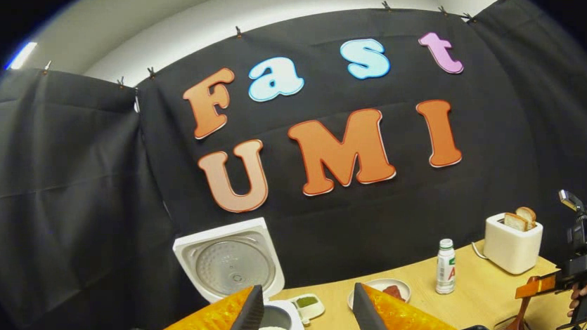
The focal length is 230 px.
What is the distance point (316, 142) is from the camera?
2.731ft

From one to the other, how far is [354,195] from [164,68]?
1269mm

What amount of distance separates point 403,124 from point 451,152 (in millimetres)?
223

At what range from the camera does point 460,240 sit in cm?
67.8

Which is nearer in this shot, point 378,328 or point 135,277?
point 378,328

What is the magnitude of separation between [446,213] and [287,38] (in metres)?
1.065

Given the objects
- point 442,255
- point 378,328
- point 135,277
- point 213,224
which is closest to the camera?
point 378,328

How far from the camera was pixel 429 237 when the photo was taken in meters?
0.715

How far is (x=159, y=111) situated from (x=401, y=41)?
1.202 meters

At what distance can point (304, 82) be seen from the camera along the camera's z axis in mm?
849

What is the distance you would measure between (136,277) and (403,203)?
1.109 meters

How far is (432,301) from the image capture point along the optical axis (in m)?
0.431

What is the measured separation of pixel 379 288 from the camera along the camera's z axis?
23.32 inches

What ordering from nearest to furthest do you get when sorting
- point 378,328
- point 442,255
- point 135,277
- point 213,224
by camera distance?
point 378,328
point 442,255
point 135,277
point 213,224

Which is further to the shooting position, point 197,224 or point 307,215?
point 197,224

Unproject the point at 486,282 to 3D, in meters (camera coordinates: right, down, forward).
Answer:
(0.585, 0.370, 0.396)

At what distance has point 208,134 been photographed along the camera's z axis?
0.963 m

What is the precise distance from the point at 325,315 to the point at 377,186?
53.9 cm

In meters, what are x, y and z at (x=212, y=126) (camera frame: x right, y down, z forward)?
(-0.360, -0.204, 0.957)

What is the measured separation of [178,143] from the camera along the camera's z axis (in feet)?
3.346

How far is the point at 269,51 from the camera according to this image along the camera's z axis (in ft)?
2.925

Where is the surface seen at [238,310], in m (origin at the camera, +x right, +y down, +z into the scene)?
(-0.032, 0.089, 0.096)

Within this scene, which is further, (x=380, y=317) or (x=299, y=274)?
(x=299, y=274)
